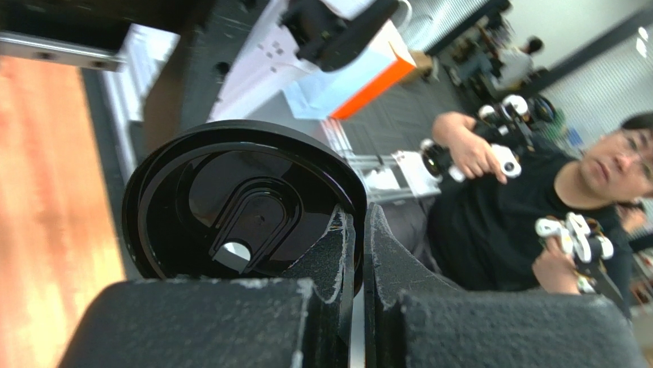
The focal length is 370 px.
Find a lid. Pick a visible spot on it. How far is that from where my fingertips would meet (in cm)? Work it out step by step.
Where the fingertips would meet: at (359, 214), depth ~ 14.9 cm
Lid: at (236, 190), depth ~ 14.7 cm
Forward = object depth - fingertip depth = 14.7 - 14.9 = -0.2 cm
Right of the fingertips ~ -4.9 cm
Down from the fingertips ~ -1.0 cm
Total distance = sqrt(forward**2 + right**2 + down**2) = sqrt((-0.2)**2 + (-4.9)**2 + (-1.0)**2) = 5.0 cm
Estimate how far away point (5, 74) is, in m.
0.508
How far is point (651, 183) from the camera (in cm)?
91.7
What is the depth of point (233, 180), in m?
0.144
